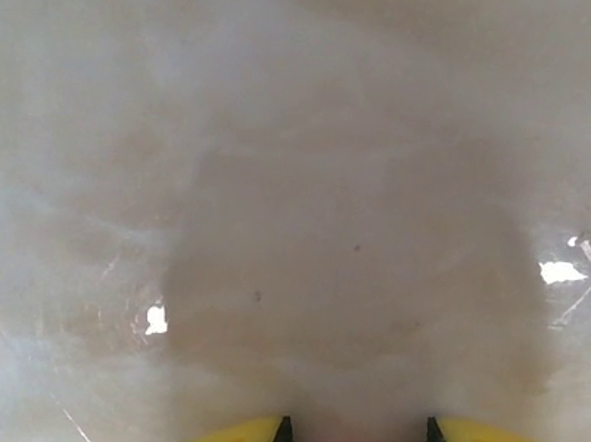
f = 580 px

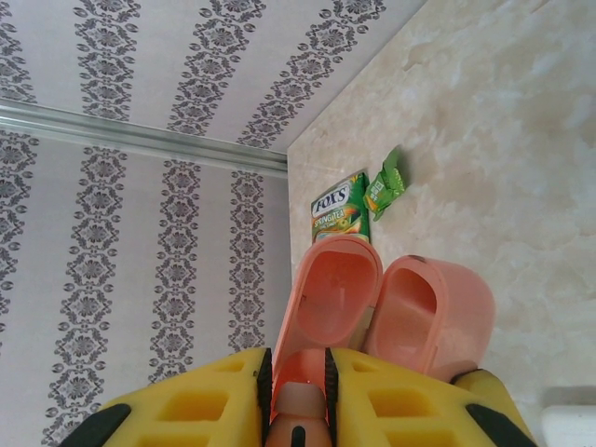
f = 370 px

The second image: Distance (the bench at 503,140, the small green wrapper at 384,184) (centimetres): 14.2
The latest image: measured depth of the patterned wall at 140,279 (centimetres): 62.5
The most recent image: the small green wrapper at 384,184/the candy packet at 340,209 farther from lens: candy packet
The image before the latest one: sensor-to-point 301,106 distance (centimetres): 7.5
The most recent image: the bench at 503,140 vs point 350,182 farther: point 350,182
